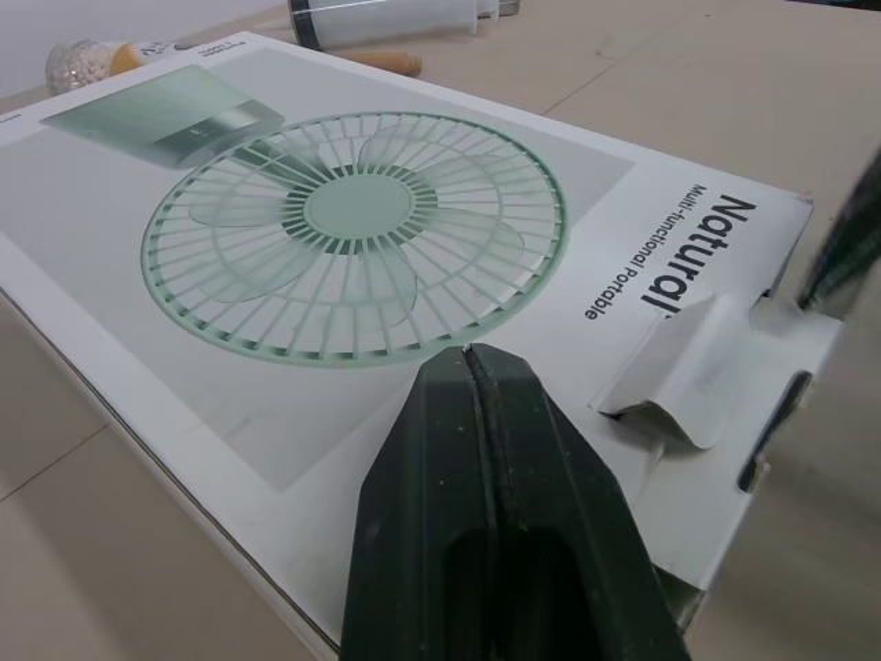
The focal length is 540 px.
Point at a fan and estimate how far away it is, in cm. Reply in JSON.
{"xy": [380, 237], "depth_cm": 14.5}
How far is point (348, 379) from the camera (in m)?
0.113
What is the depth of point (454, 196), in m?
0.156
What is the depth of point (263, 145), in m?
0.180
